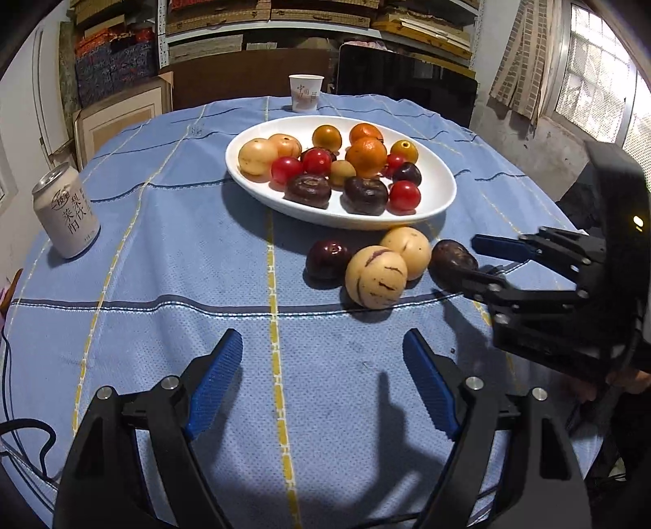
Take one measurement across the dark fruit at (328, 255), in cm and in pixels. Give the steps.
True size ≈ 2.8 cm
Edges: (319, 279), (335, 241)
Apparent size = √((335 − 319)² + (279 − 241)²) = 41 px
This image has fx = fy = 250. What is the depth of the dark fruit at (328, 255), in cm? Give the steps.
Distance = focal length × true size ÷ apparent size = 250 × 2.8 ÷ 41 = 17.1 cm
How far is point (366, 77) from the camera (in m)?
1.021
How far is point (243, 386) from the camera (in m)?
0.126
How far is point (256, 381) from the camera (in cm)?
12.9
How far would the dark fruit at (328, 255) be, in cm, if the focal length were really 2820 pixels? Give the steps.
Distance = focal length × true size ÷ apparent size = 2820 × 2.8 ÷ 41 = 192.6 cm
